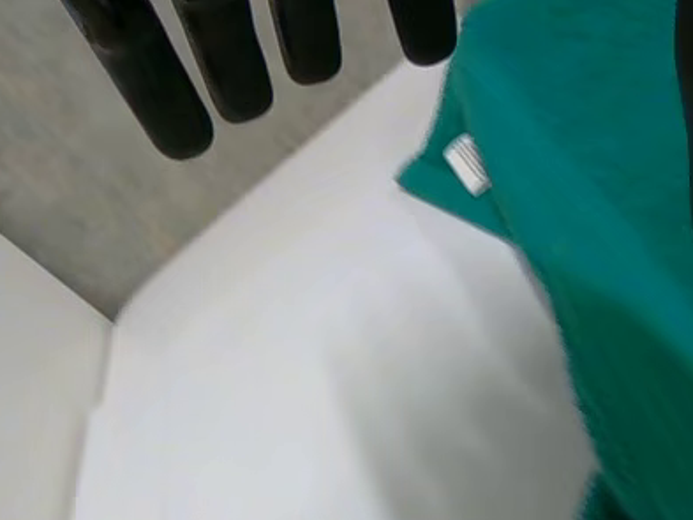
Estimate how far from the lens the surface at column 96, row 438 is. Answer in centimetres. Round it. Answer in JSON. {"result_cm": 46}
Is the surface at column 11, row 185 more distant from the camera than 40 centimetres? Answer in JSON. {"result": true}
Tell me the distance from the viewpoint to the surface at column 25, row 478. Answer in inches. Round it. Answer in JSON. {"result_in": 16}
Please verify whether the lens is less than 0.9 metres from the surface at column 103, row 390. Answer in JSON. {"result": true}
